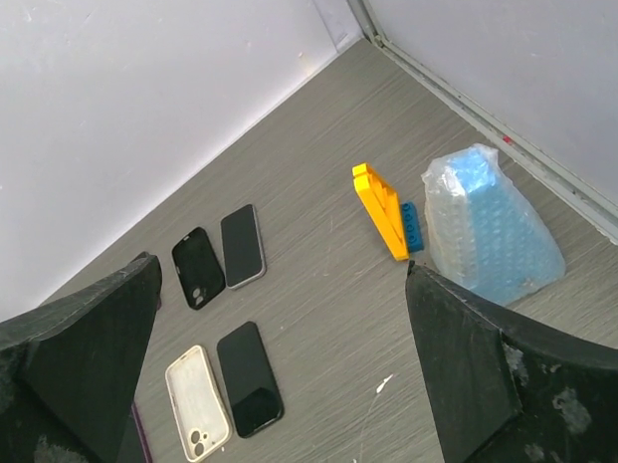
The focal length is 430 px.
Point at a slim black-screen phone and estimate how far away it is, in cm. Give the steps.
Pixel: (256, 402)
Opposite edges: (237, 328), (262, 428)
Apparent size = sqrt((262 - 237)^2 + (428 - 328)^2) = 103 px
Actual size: about 14.3 cm
Depth = focal length * actual size / apparent size = 430 * 14.3 / 103 = 59.7 cm
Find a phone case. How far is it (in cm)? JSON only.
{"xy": [203, 425], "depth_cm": 59.1}
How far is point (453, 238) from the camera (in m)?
0.364
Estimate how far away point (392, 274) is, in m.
0.551
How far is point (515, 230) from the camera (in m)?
0.361
